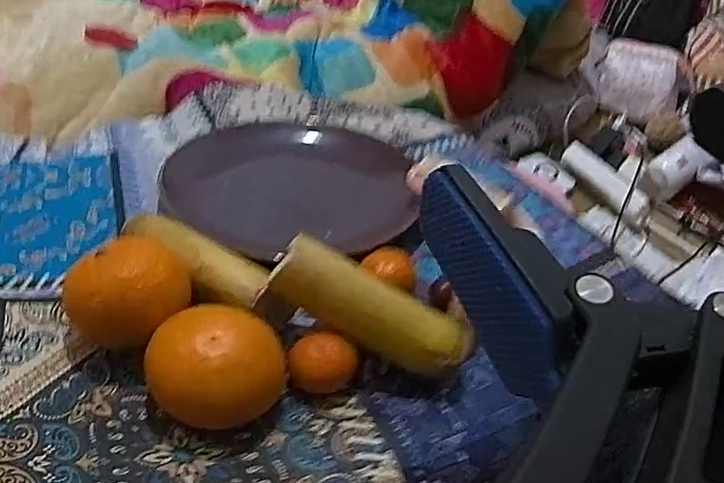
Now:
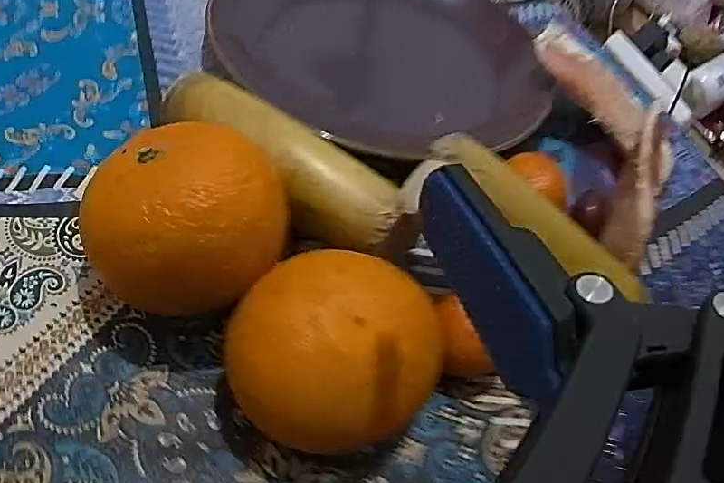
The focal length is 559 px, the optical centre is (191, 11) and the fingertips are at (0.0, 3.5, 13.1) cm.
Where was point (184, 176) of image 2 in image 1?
[119, 260]
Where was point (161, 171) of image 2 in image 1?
[105, 259]
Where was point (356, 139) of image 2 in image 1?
[252, 248]
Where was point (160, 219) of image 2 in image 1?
[101, 283]
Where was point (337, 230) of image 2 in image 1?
[224, 299]
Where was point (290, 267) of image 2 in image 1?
[181, 314]
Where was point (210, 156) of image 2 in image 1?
[136, 250]
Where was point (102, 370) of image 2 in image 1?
[75, 385]
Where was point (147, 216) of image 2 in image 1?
[94, 283]
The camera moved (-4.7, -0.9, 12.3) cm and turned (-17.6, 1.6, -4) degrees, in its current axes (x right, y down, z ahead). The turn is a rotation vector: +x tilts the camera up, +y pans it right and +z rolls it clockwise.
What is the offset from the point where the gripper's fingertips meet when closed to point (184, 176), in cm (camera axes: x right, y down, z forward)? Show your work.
Match in image 1: (119, 260)
Lens distortion: too large to triangulate
Depth by eye ≈ 15.6 cm
Right of the camera = (x - centre x) × depth / focal length = (184 - 191) × 15.6 / 559 = -0.2 cm
Down from the camera = (y - centre y) × depth / focal length = (176 - 11) × 15.6 / 559 = 4.6 cm
From the fingertips = (right, down, depth) - fingertips = (-0.2, 4.6, 15.6) - (0.0, 3.5, 13.1) = (-0.2, 1.1, 2.5) cm
Between the fingers? no
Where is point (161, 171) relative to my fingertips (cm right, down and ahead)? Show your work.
Match in image 1: (105, 259)
Lens distortion: too large to triangulate
Depth by eye ≈ 15.8 cm
Right of the camera ≈ -0.9 cm
Down from the camera ≈ 4.7 cm
From the fingertips = (right, down, depth) - fingertips = (-0.9, 4.7, 15.8) - (0.0, 3.5, 13.1) = (-0.9, 1.2, 2.7) cm
Between the fingers? no
